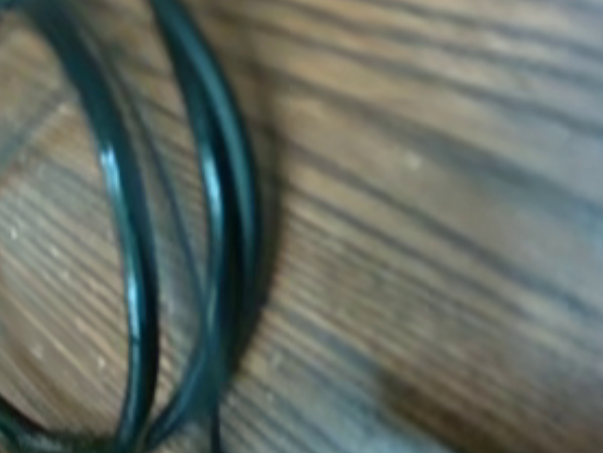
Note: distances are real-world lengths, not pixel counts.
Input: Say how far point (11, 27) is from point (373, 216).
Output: Point (373, 216) lies at a distance from point (11, 27) of about 10.2 centimeters.
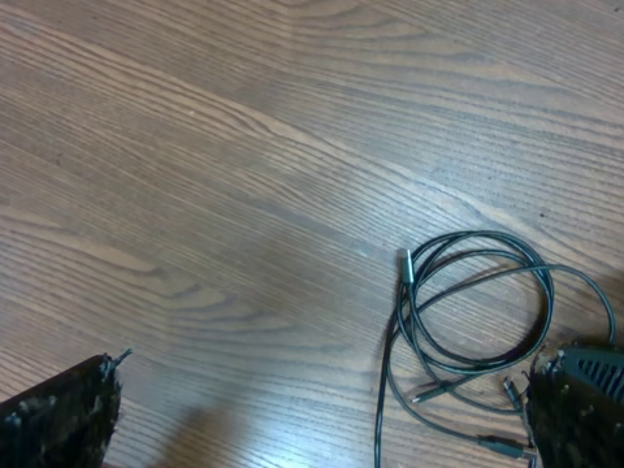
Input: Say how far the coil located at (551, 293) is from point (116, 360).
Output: Point (116, 360) lies at a distance from the coil located at (551, 293) of about 39.1 centimeters.
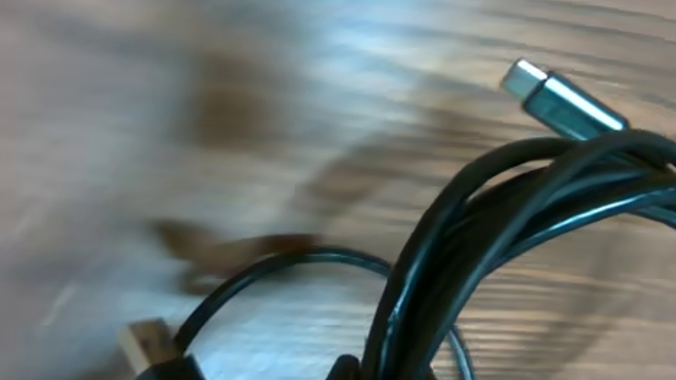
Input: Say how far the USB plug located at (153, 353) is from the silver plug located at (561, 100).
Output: The silver plug located at (561, 100) lies at a distance from the USB plug located at (153, 353) of about 14.7 centimeters.
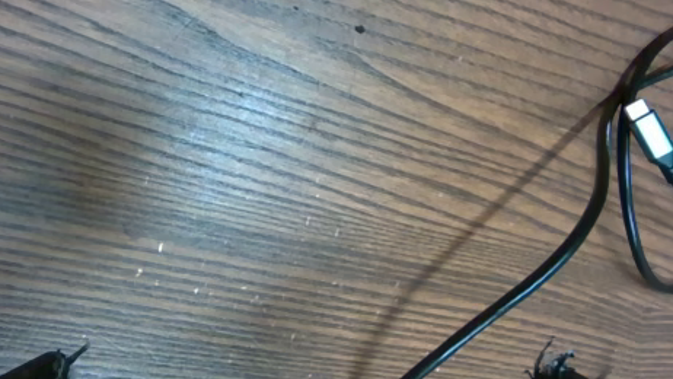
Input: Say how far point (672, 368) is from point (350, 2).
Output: Point (350, 2) lies at a distance from point (672, 368) of about 26.5 centimeters.
